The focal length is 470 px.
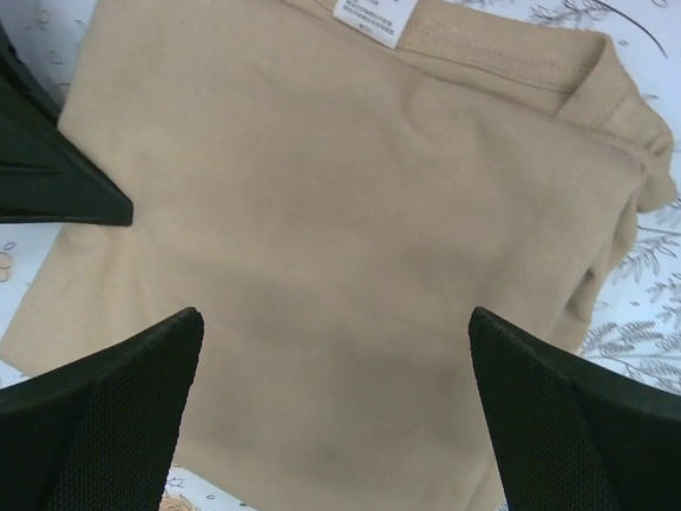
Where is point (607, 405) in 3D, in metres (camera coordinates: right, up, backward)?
(0.043, -0.024, -0.074)

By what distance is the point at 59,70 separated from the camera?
0.745 feet

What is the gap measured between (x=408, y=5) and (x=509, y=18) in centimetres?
4.3

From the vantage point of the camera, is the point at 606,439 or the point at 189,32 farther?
the point at 189,32

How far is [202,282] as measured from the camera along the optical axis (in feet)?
0.681

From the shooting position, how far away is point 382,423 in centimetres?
20.2

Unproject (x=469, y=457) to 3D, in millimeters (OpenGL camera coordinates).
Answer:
(54, -85, -194)

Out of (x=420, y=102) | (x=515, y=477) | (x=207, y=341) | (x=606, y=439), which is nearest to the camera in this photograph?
(x=606, y=439)

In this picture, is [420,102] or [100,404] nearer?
[100,404]

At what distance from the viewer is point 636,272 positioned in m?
0.202

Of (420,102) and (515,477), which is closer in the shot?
(515,477)

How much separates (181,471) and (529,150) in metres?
0.234

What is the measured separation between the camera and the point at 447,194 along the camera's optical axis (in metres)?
0.190

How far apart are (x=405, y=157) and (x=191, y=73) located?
0.325ft

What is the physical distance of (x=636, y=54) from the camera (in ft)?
0.626

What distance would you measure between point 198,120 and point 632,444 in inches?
7.50

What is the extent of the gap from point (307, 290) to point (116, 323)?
9.6cm

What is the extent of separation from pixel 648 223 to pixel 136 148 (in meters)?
0.226

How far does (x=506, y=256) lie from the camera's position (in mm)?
188

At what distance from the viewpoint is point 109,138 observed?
0.206 m

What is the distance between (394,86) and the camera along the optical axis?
0.623ft

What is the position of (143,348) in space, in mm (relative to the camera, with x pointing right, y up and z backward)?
(-46, -22, -106)

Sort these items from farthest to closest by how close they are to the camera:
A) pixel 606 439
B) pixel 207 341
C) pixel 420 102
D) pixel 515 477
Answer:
pixel 207 341 > pixel 420 102 > pixel 515 477 > pixel 606 439
